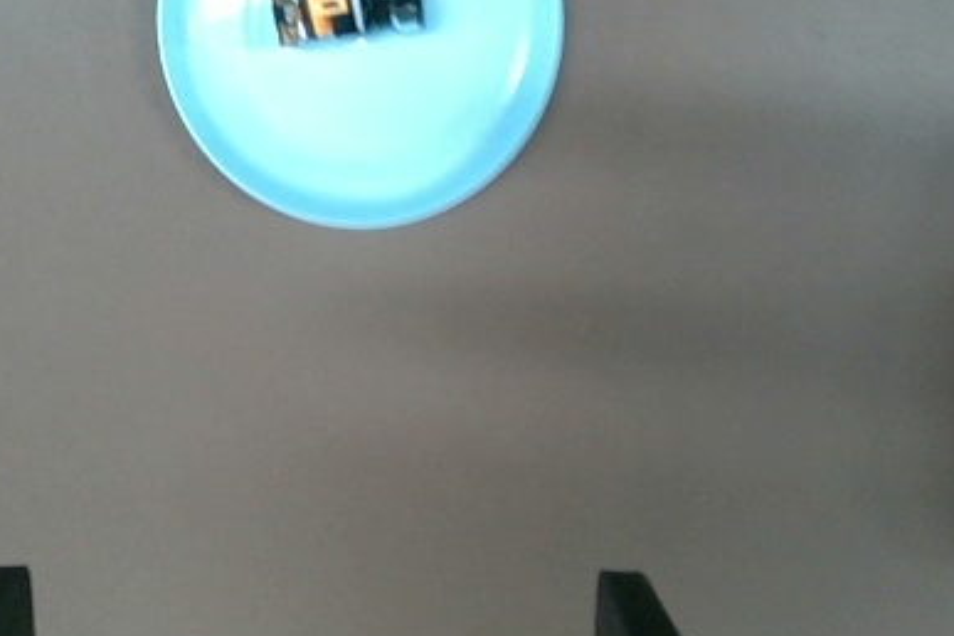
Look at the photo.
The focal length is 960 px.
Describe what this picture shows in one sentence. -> A round light blue plate holding a small black and orange object sits on a plain grey-brown surface, with two dark gripper tips at the bottom edge.
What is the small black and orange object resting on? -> It is resting on a light blue plate.
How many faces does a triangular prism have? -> A triangular prism has five faces.
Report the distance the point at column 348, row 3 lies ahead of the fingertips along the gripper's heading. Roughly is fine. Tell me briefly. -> Still 268 mm.
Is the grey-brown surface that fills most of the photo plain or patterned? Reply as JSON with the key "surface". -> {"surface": "plain"}
